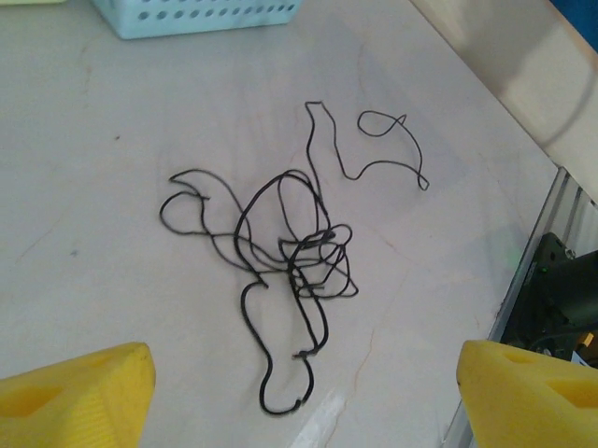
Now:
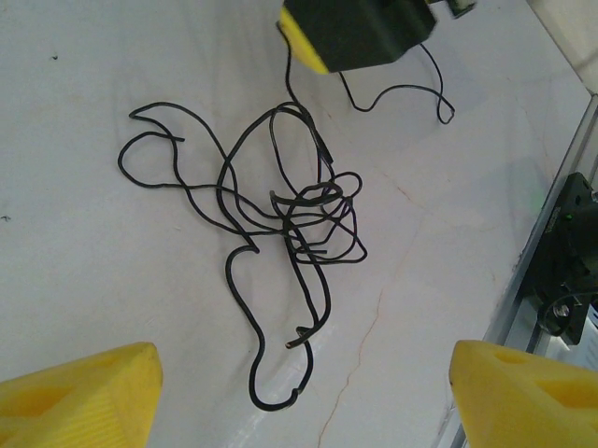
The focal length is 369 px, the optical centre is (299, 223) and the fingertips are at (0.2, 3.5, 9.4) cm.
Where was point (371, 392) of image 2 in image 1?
[367, 417]
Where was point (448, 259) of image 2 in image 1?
[434, 303]
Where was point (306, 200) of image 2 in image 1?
[306, 245]
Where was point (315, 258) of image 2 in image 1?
[314, 293]
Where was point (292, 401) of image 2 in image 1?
[296, 409]
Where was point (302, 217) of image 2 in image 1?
[304, 261]
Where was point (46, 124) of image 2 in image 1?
[107, 185]
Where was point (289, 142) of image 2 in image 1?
[293, 201]
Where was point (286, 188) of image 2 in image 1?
[291, 237]
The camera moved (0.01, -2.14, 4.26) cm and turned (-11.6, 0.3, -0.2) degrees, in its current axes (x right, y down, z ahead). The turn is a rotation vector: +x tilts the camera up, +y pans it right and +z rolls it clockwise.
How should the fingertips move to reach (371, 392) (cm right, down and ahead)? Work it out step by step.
Same point in image 1: (367, 417)
Lens distortion: small
With the camera's turn undone = (367, 417) rotated by (11.6, -0.3, 0.2) degrees = (359, 330)
Disparity in y = 330 − 392 = -62 px
Pixels from centre = 330 − 223 = 107 px
Depth = (focal length × move down − pixels from centre × move ahead) / disparity = (369 × (-2.14) − 107 × 4.26) / (-62) = (-789.66 − 455.82) / (-62) = -1245.48 / (-62) = 20.1 cm
Right of the camera = (x − centre x) × depth / focal length = (371 − 299) × 20.1 / 369 = 3.9 cm
Down from the camera = (y − centre y) × depth / focal length = (392 − 223) × 20.1 / 369 = 9.2 cm
From the fingertips = (right, down, depth) − fingertips = (3.9, 9.2, 20.1) − (0.2, 3.5, 9.4) = (3.7, 5.7, 10.7) cm
Between the fingers? no
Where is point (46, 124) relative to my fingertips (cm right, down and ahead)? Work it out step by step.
Same point in image 1: (107, 185)
Lens distortion: small
With the camera's turn undone = (107, 185) rotated by (11.6, -0.3, 0.2) degrees = (96, 106)
Disparity in x = 96 − 46 = 50 px
Pixels from centre = 96 − 299 = -203 px
Depth = (focal length × move right − pixels from centre × move ahead) / disparity = (369 × 0.01 − (-203) × 4.26) / 50 = (3.69 − (-864.78)) / 50 = 868.47 / 50 = 17.4 cm
Right of the camera ≈ -12.1 cm
Down from the camera ≈ -4.7 cm
From the fingertips = (right, down, depth) − fingertips = (-12.1, -4.7, 17.4) − (0.2, 3.5, 9.4) = (-12.3, -8.2, 8.0) cm
Between the fingers? no
